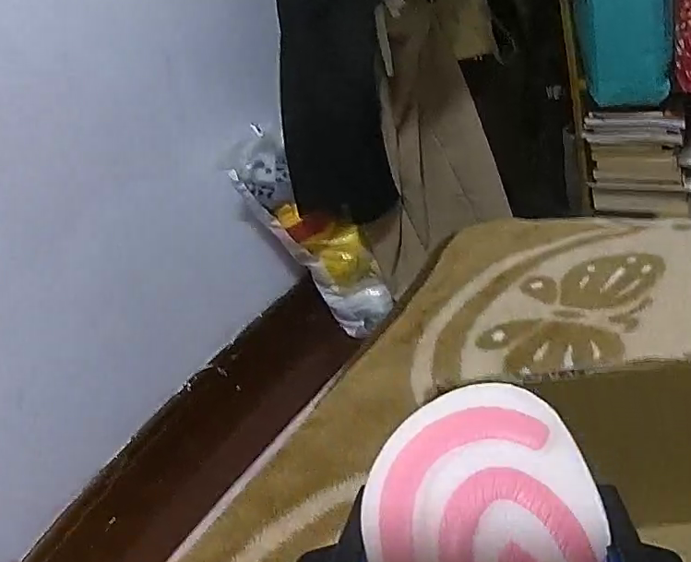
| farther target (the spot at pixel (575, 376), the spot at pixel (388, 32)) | the spot at pixel (388, 32) |
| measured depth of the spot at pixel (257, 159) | 108 centimetres |
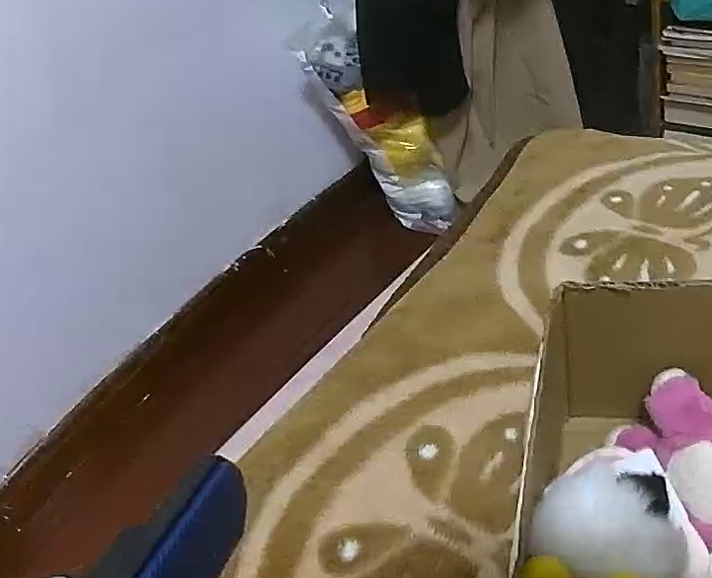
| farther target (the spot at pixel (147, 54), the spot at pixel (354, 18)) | the spot at pixel (354, 18) |
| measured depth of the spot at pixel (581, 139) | 62 centimetres |
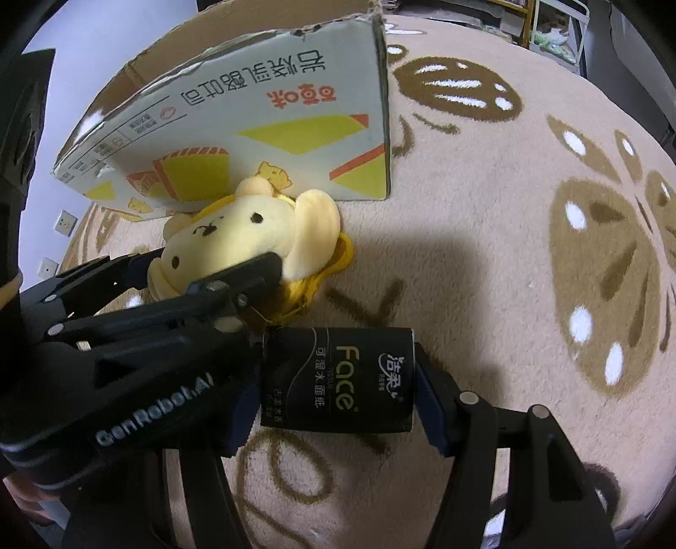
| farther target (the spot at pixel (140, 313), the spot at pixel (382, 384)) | the spot at pixel (382, 384) |
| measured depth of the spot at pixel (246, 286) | 10 centimetres |
